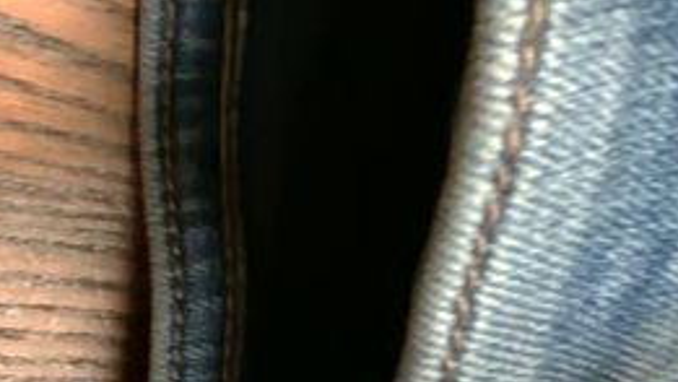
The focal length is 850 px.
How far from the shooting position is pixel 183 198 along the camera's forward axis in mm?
93

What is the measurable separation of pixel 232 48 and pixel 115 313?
3.5cm

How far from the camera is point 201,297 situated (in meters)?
0.098

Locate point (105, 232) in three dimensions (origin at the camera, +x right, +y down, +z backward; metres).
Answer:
(-0.027, 0.005, -0.093)

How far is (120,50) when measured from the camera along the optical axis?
0.086 m

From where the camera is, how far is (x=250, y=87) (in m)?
0.090

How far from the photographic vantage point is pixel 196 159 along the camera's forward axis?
9.2 centimetres

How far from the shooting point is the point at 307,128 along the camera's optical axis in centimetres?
9.4

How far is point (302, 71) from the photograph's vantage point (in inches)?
3.60

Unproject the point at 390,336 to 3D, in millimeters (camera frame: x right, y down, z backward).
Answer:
(6, 19, -110)

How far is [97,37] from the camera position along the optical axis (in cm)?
8.4

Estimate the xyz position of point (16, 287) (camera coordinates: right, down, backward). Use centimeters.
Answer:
(-3.6, 1.1, -9.1)

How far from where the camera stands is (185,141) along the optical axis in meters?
0.090
